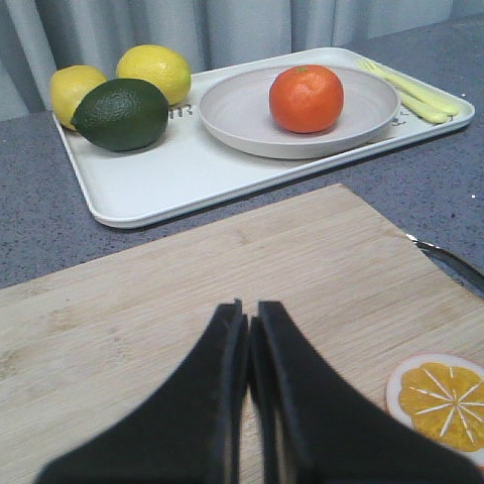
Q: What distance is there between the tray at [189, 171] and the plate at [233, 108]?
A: ~5.5 in.
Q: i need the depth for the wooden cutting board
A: ~10.3 in.
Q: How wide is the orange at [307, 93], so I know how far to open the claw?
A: ~2.7 in.
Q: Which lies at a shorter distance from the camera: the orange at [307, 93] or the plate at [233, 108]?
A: The orange.
